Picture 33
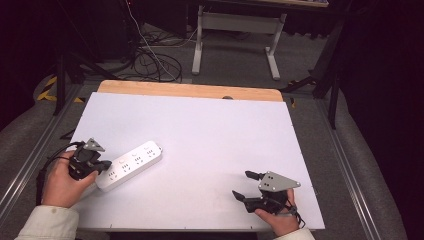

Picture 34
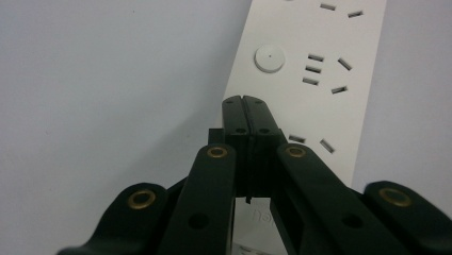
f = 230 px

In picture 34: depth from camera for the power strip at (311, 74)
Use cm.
11.3
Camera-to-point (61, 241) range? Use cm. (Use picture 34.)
13.1
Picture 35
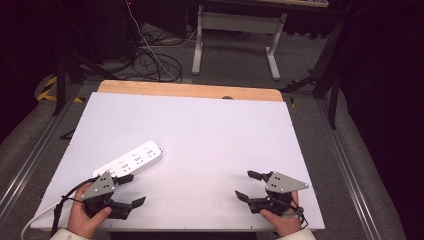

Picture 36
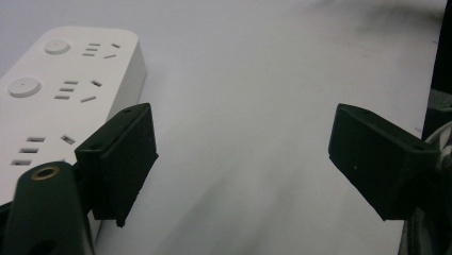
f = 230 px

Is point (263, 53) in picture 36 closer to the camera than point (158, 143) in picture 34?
No.
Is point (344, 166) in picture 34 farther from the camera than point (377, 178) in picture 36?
Yes.
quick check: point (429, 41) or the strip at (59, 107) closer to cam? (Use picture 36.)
strip at (59, 107)
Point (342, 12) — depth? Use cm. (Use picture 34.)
11.9
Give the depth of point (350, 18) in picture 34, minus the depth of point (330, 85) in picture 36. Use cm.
-8.9
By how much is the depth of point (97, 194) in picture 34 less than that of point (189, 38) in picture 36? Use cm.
10.5
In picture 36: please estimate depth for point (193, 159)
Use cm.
14.5
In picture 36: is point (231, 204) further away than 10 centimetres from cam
Yes.
